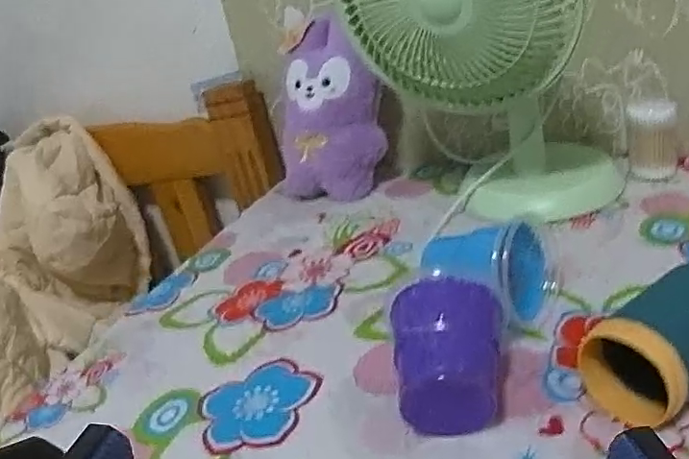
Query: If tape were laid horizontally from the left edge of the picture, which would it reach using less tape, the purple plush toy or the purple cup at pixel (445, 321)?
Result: the purple plush toy
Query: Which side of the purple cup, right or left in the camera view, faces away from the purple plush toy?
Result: right
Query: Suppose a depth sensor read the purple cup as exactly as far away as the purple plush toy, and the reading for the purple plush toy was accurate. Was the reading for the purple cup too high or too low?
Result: too high
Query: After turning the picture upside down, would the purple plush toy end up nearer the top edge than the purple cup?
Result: no
